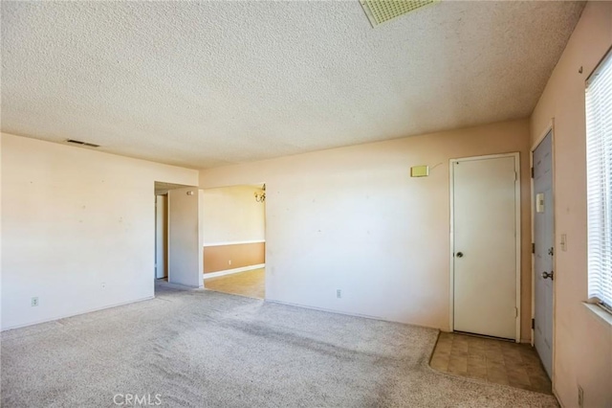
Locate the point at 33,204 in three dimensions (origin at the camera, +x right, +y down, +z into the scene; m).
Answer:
(-3.73, 0.01, 3.96)

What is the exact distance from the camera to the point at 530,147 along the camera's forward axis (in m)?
3.20

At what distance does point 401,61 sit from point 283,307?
387 centimetres

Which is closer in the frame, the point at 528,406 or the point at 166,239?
the point at 528,406

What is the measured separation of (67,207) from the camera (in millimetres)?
4293

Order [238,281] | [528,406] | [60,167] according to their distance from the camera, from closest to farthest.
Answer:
[528,406] → [60,167] → [238,281]

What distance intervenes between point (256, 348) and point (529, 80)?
3.55 m

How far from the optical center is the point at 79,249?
440 cm

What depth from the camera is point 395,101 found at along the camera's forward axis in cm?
276

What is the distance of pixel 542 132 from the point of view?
261cm

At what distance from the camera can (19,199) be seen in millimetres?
3838

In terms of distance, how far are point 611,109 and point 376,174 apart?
2.80 metres

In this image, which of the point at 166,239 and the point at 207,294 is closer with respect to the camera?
the point at 207,294

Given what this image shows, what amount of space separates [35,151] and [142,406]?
12.6 feet

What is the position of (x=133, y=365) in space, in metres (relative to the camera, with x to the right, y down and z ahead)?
(-1.62, 1.51, 2.71)

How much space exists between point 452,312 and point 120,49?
4192 millimetres

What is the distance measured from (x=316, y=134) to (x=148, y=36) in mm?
2320

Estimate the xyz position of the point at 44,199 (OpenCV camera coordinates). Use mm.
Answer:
(-3679, -61, 4062)

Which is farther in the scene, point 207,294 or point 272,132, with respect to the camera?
point 207,294

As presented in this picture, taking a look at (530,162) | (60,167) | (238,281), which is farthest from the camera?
(238,281)

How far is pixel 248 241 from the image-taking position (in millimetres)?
8188

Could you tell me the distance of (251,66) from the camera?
6.98 feet

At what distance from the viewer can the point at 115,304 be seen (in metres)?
4.76
